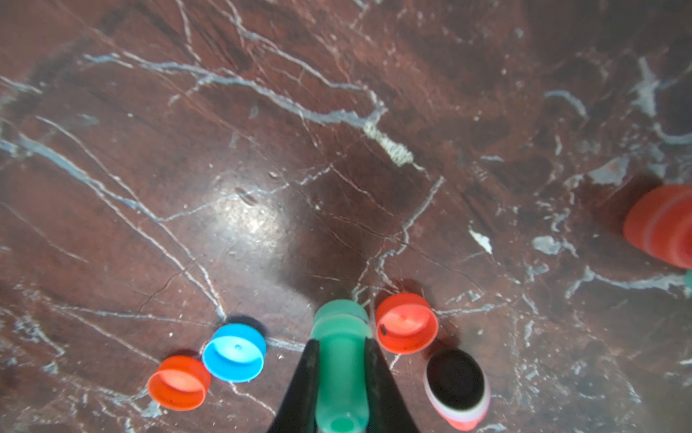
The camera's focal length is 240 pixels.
The z-distance from the camera to the blue cap @ (234, 352) is 0.116 metres.
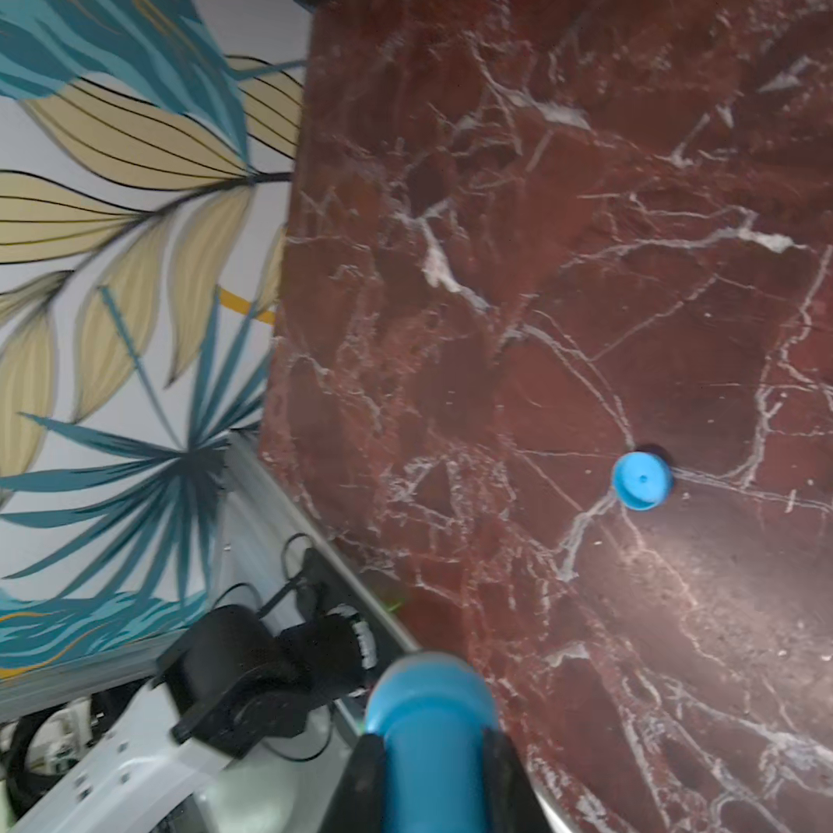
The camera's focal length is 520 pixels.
The z-distance from the camera to the blue cap @ (641, 475) is 0.258 metres.
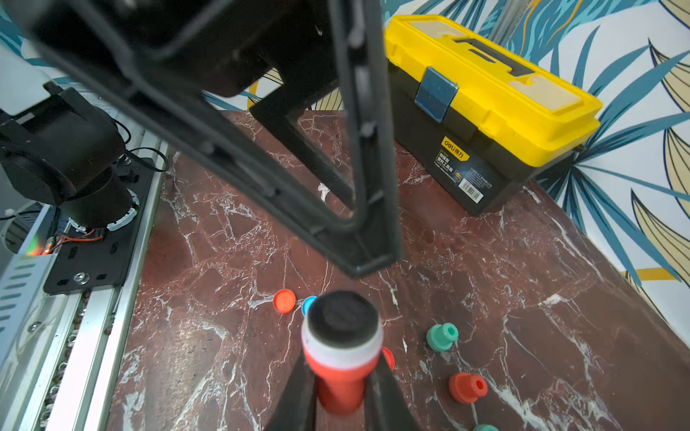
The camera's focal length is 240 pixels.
The z-distance from the camera to the red cap @ (468, 387) is 0.245 metres.
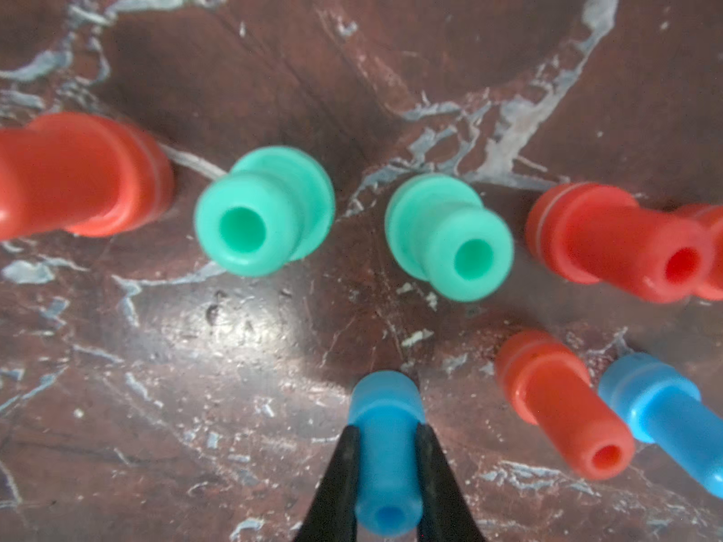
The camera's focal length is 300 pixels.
The z-distance from the camera to the red cap @ (542, 375) is 0.094 metres.
